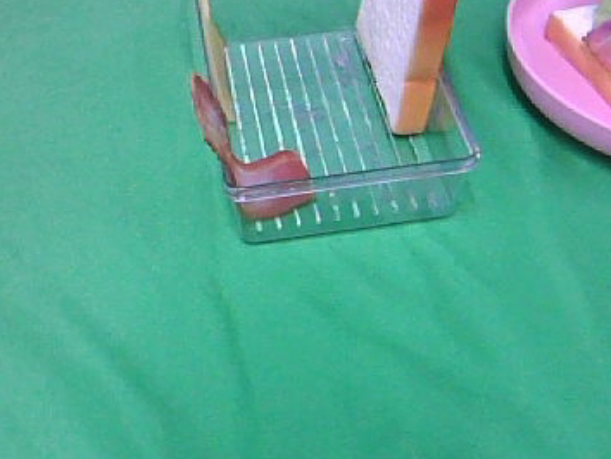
Find the depth of point x=195, y=451. I need it in millimeters. Roughly is fine.
The z-distance from the camera to point x=195, y=451 is 388mm.
Give me the depth of point x=603, y=375. I need it in millimeters. Roughly is fine.
The estimated depth of point x=603, y=375 from the camera is 414mm.
Estimate the distance that separates point x=138, y=287 and point x=603, y=375. I need it in millimeters. Roughly is fine.
The distance of point x=138, y=287 from point x=603, y=375 is about 237mm.
What is the distance between the camera and point x=168, y=125, in millimeters? Roughly is fine.
From the viewpoint of this photo, point x=168, y=125 is 525mm away.
Compute the depth of point x=435, y=383 in camera coordinates. I need it in millimeters. Roughly is fine.
The picture puts point x=435, y=383 at a depth of 410mm.
Has point x=377, y=111 got more than 270mm of space between it and the camera?
Yes.
Give me the depth of point x=390, y=366. I need it in millimeters. Roughly is fine.
From the look of it, point x=390, y=366 is 416mm from the camera.
